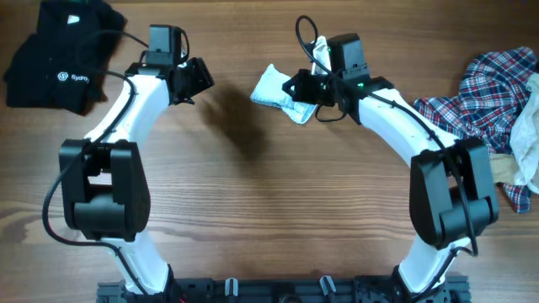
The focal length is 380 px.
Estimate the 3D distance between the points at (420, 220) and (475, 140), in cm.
12.3
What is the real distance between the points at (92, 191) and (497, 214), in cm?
51.8
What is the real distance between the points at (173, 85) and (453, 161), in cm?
44.9
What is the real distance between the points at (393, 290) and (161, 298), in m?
0.417
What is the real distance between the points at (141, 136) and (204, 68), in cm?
32.3
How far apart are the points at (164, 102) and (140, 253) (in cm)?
24.1
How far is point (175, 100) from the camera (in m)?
0.829
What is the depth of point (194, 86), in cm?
81.1
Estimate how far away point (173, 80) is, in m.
0.650
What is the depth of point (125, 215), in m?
0.484
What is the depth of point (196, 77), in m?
0.813
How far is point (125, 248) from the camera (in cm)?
54.3
